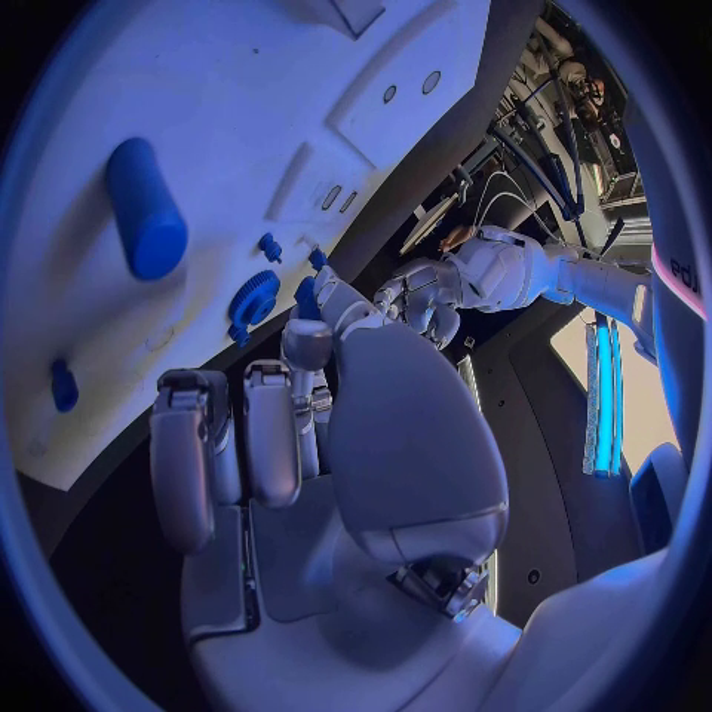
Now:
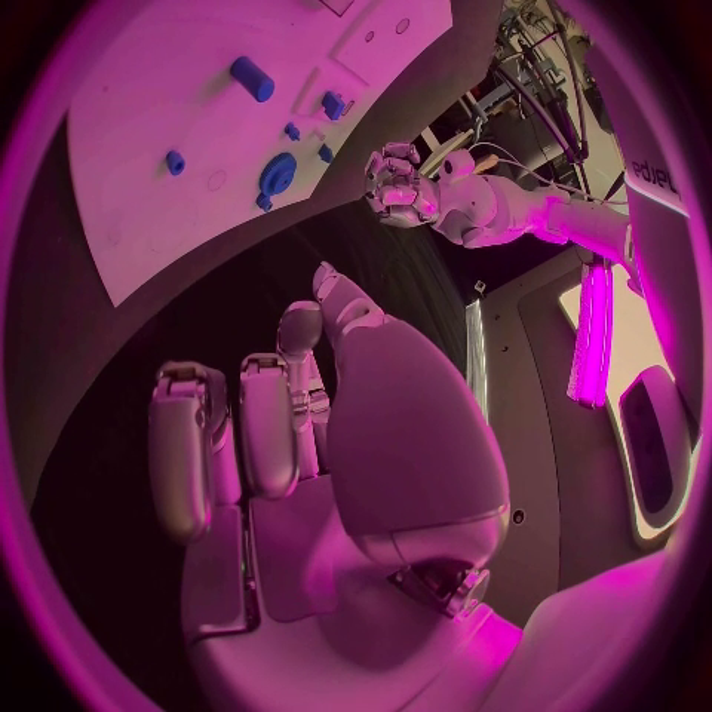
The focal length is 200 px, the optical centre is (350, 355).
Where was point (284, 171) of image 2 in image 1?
[263, 297]
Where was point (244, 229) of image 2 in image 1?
[217, 359]
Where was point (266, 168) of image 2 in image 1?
[237, 295]
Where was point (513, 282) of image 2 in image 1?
[502, 332]
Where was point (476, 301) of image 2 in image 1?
[467, 357]
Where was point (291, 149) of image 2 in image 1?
[271, 266]
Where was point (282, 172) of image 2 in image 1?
[261, 299]
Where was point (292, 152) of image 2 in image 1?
[274, 269]
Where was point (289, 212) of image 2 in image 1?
[275, 322]
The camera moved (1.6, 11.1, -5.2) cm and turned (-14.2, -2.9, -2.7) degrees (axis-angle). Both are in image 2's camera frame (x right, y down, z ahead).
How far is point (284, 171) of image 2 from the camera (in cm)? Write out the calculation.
Match in image 1: (263, 297)
Lens distortion: too large to triangulate
Depth ≈ 22.4 cm
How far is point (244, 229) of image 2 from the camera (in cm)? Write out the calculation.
Match in image 1: (217, 359)
Lens distortion: too large to triangulate
Depth ≈ 29.0 cm
